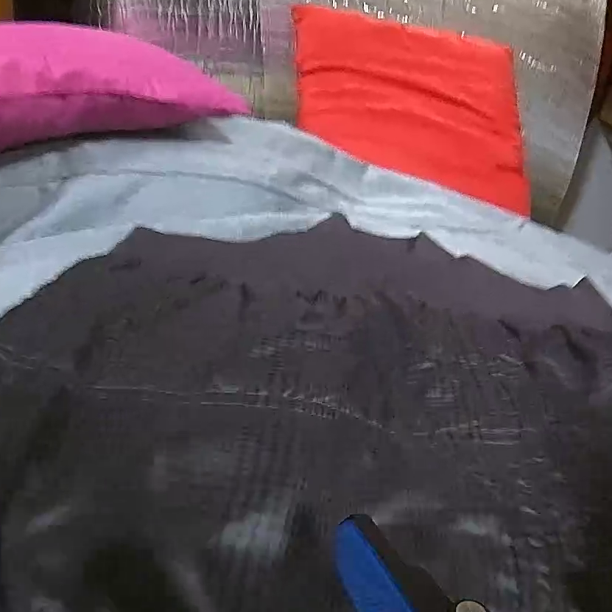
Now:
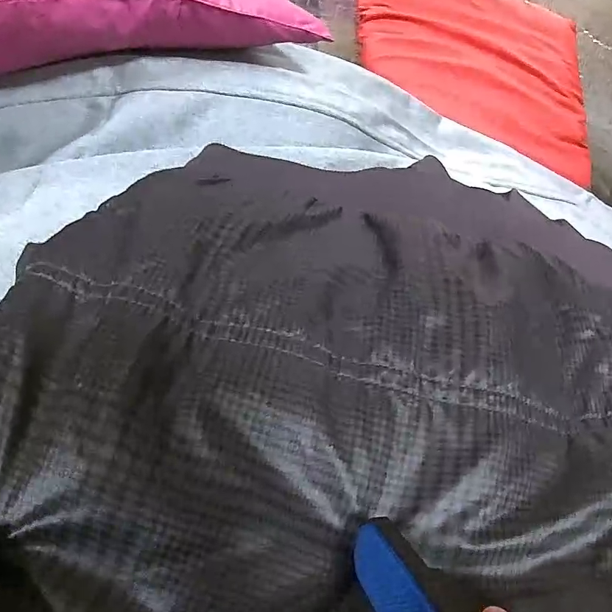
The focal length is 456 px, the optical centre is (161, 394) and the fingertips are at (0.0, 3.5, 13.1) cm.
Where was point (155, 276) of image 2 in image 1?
[75, 352]
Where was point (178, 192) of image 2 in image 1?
[97, 278]
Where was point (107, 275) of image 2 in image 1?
[38, 352]
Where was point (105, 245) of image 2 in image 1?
[37, 328]
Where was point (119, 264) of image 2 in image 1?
[48, 343]
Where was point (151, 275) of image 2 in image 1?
[71, 351]
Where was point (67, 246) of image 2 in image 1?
[8, 328]
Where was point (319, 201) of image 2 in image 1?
[210, 276]
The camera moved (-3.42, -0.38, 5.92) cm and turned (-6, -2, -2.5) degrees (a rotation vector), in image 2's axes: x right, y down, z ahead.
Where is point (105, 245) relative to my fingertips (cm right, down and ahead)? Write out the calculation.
In image 1: (37, 328)
Lens distortion: too large to triangulate
Depth ≈ 16.3 cm
Right of the camera ≈ -2.1 cm
Down from the camera ≈ -5.6 cm
From the fingertips = (right, down, depth) − fingertips = (-2.1, -5.6, 16.3) − (0.0, 3.5, 13.1) = (-2.1, -9.1, 3.2) cm
Is that point where the fingertips would close? no
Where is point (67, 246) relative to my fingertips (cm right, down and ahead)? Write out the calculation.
In image 1: (8, 328)
Lens distortion: too large to triangulate
Depth ≈ 16.5 cm
Right of the camera ≈ -3.6 cm
Down from the camera ≈ -5.7 cm
From the fingertips = (right, down, depth) − fingertips = (-3.6, -5.7, 16.5) − (0.0, 3.5, 13.1) = (-3.6, -9.2, 3.4) cm
Is that point where the fingertips would close? no
